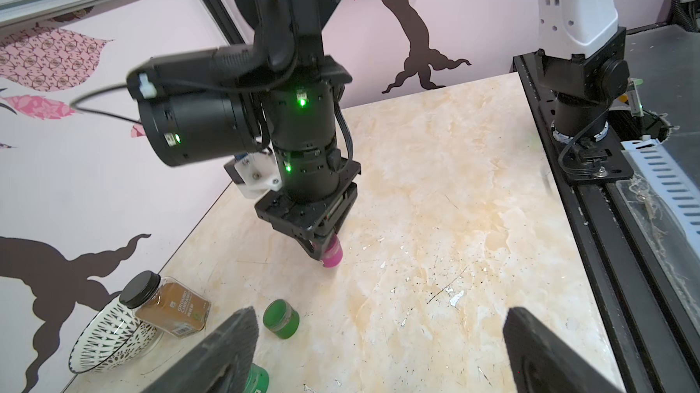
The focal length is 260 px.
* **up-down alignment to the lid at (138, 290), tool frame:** Down 7.2 inches.
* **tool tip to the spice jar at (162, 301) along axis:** 6.9 inches.
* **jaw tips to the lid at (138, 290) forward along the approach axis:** 6.7 inches.
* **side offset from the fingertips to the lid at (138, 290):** Left 11.9 inches.
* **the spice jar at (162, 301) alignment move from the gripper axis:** Left 11.1 inches; down 8.1 inches.
